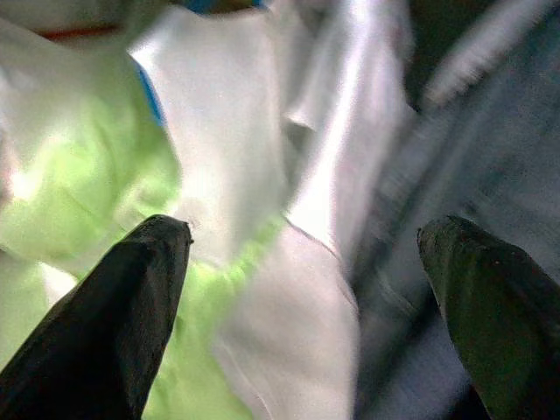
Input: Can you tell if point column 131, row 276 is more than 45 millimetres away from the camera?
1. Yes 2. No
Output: 1.
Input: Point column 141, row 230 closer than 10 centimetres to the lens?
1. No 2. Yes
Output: 2.
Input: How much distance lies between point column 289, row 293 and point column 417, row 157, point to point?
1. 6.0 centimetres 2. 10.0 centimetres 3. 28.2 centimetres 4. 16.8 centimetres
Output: 4.
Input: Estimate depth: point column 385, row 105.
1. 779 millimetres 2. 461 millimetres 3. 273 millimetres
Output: 3.
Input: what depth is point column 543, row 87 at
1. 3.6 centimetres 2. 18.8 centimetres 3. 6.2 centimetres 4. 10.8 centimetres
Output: 2.
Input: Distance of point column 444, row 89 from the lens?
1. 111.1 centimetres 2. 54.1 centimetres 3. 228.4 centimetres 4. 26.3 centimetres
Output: 4.
